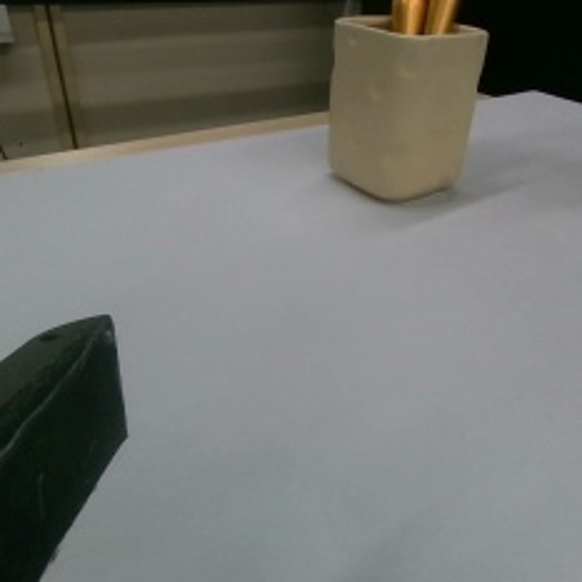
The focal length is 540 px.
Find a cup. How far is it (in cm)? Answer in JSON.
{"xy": [405, 76], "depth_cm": 32.8}
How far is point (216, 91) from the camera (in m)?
1.625
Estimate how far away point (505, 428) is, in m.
0.212
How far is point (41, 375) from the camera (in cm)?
7.2
